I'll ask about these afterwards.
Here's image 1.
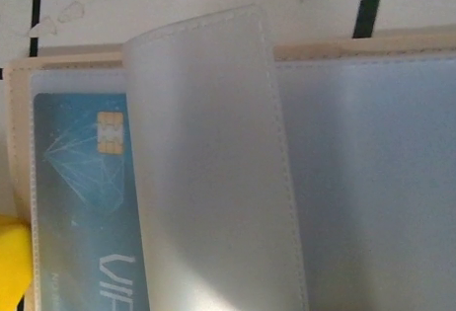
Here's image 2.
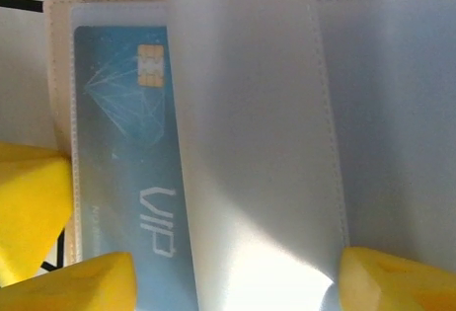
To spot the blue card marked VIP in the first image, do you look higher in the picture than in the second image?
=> No
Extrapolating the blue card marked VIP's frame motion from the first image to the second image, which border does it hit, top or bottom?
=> Top
